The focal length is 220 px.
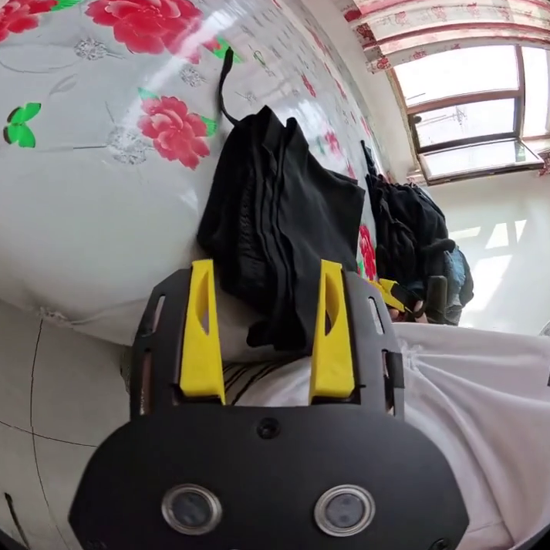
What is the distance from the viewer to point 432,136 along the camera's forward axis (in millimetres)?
2290

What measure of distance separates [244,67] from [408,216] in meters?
1.131

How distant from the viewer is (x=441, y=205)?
2313 millimetres

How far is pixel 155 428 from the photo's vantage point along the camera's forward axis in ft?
0.148

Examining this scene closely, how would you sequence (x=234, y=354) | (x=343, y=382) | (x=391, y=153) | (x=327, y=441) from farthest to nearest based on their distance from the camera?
(x=391, y=153)
(x=234, y=354)
(x=343, y=382)
(x=327, y=441)

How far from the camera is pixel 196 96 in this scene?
0.223 meters

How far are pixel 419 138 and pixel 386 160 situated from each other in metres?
0.699

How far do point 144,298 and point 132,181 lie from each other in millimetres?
105

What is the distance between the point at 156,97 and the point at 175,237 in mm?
176

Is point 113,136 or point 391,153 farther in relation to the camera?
point 391,153

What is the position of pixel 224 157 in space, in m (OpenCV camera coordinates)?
(-0.066, -0.152, 0.251)

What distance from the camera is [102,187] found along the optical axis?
0.135 metres

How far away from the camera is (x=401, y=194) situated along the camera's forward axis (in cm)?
115.8

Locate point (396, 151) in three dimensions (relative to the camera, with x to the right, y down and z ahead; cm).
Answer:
(171.4, -170.9, 244.9)

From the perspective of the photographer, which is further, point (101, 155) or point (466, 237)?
point (466, 237)

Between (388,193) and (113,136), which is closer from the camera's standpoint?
(113,136)

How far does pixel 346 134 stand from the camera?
3.107 feet

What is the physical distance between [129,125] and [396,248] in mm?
1098

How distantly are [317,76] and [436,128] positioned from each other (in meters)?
2.806

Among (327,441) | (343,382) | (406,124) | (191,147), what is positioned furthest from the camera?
(406,124)

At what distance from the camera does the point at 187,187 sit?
207 mm

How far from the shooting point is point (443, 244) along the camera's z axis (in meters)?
1.021

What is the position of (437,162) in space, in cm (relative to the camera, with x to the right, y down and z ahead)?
(243.1, -163.0, 238.8)
